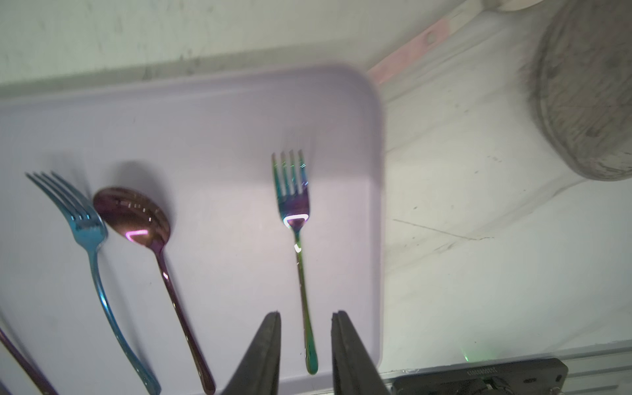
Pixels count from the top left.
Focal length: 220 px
### Camera distance of pixel (x=436, y=199)?
182 millimetres.

### Would you say the lavender tray at pixel (x=205, y=112) or the black block at pixel (x=479, y=376) is farther from the camera?
The black block.

### what is distance of pixel (x=250, y=306) to the camera
191 millimetres.

### what is distance between the lavender tray at pixel (x=205, y=112) and the rainbow fork at pixel (x=294, y=209)
86 millimetres.

### What's the distance from my viewpoint to the rainbow fork at pixel (x=294, y=209)?
167 millimetres.

### Quick sanity check: pixel (x=494, y=181) more than 290 millimetres out from the camera?
No.

